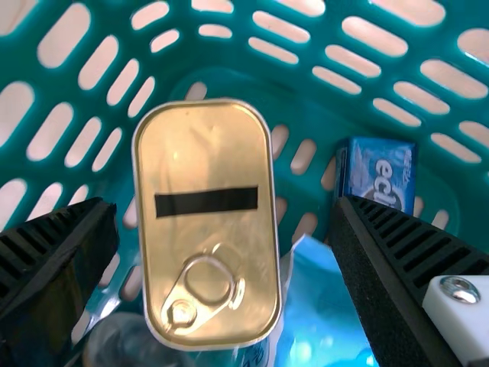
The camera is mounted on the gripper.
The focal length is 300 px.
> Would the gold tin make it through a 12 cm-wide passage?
yes
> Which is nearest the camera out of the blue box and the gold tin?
the gold tin
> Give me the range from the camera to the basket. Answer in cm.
about 17.2 cm
